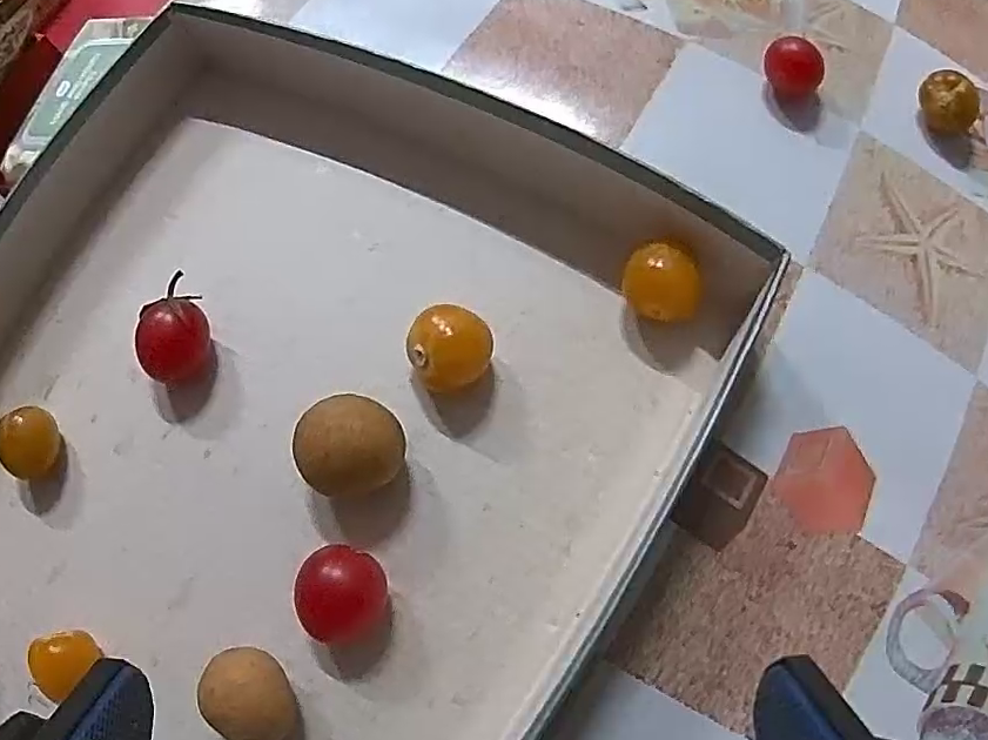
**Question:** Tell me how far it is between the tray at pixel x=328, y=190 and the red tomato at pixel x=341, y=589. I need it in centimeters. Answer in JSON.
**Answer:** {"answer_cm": 12}

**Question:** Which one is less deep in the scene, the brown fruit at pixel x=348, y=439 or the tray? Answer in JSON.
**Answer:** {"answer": "brown fruit"}

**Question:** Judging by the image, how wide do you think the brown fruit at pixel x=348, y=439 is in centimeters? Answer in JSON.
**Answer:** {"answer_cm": 3}

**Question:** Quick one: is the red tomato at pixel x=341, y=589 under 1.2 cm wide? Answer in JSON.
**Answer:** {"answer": false}

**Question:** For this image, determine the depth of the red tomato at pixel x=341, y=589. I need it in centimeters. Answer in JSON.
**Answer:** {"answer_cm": 17}

